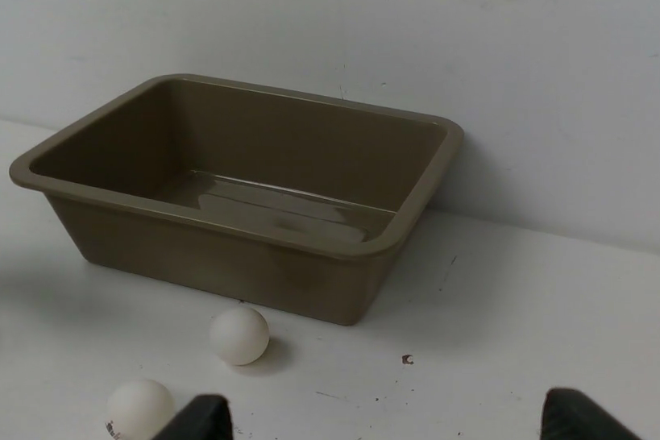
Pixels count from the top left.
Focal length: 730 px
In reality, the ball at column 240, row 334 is 0.040 meters wide.
